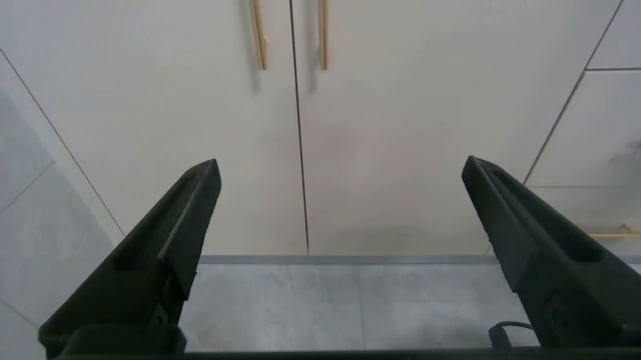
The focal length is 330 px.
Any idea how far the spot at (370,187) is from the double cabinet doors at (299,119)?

18.7 cm

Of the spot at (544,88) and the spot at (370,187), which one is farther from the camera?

the spot at (370,187)

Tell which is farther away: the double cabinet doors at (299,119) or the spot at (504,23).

the double cabinet doors at (299,119)

